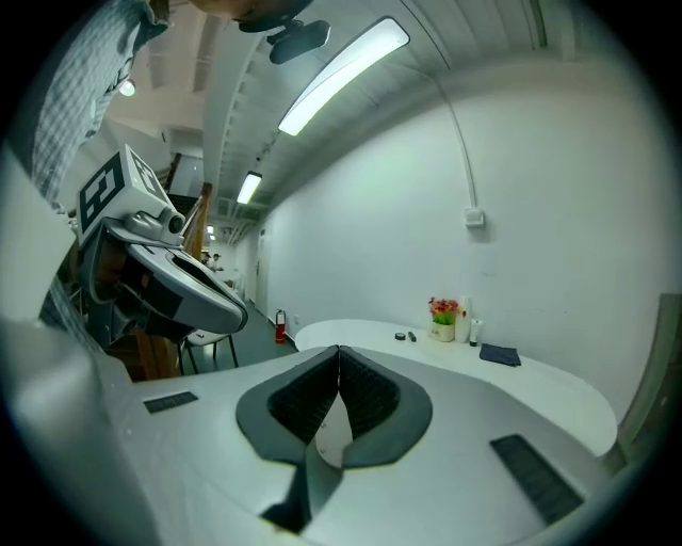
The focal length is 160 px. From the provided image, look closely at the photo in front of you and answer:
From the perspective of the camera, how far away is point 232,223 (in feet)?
14.001

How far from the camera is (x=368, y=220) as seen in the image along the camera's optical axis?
1.146m

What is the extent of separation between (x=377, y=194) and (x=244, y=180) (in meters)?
2.127

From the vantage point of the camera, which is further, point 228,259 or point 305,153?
point 228,259

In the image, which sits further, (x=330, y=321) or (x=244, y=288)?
(x=244, y=288)

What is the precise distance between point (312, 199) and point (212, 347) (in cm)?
225.8

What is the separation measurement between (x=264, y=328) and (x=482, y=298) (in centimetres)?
297.5

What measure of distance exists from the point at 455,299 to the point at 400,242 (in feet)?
1.475

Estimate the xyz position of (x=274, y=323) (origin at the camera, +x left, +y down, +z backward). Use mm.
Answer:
(1212, 941, -2654)

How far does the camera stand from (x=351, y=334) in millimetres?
737

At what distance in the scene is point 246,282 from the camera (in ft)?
15.415

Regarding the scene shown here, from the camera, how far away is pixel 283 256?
2.387m

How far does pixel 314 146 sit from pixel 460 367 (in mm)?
2529

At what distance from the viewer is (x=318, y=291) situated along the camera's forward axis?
1599 millimetres

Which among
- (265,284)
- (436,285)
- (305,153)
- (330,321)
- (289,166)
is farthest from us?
(265,284)

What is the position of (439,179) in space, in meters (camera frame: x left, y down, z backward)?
(-0.542, -0.509, -0.750)

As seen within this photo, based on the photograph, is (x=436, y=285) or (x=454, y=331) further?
(x=436, y=285)

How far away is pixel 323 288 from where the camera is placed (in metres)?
1.530

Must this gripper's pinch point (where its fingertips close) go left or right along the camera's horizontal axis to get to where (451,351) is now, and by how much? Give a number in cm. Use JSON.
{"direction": "right", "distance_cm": 44.1}

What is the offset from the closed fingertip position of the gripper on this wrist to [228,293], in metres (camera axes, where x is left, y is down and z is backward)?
(0.088, -0.034, -0.011)

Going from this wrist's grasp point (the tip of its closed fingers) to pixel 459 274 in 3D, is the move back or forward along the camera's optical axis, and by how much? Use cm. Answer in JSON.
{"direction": "forward", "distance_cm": 56.9}

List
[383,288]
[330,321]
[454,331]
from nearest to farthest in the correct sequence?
[454,331] < [330,321] < [383,288]

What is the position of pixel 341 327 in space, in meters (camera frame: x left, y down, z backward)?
(0.006, 0.301, -0.816)

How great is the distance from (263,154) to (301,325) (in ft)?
7.894

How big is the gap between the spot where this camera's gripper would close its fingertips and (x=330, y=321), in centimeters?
84.2

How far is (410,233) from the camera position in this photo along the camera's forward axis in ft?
2.918

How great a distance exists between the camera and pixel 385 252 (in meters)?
1.022
